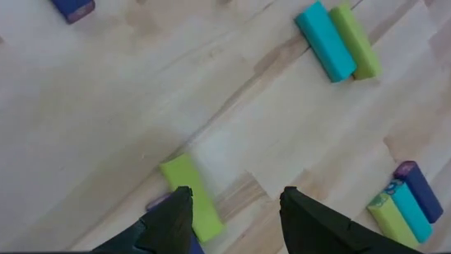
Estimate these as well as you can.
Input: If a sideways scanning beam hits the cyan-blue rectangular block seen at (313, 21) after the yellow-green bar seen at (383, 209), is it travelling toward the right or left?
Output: Left
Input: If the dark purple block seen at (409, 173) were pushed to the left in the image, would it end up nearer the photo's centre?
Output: Yes
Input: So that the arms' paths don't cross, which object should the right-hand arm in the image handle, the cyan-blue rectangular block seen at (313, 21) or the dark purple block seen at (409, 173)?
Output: The dark purple block
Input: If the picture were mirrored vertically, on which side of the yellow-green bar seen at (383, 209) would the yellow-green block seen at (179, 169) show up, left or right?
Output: Left
